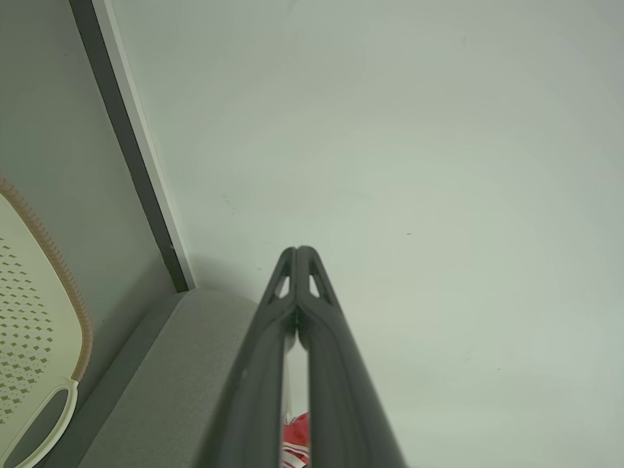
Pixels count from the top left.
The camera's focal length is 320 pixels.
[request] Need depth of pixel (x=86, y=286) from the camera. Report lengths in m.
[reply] I'd say 0.563 m.
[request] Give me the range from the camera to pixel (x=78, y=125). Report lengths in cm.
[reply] Around 52.3 cm.
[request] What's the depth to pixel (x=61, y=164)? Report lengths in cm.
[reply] The depth is 49.4 cm.
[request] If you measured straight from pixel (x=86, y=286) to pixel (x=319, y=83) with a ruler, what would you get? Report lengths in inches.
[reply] ~22.1 in
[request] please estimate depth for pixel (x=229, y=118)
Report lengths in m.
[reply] Roughly 0.581 m.
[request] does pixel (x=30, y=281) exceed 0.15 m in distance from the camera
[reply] Yes
